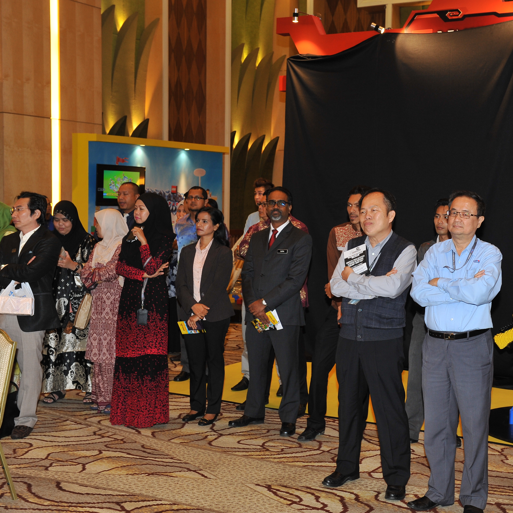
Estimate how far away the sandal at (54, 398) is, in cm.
707.5
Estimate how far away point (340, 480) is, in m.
5.208
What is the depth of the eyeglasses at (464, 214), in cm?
474.1
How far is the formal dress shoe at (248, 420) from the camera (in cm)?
642.8
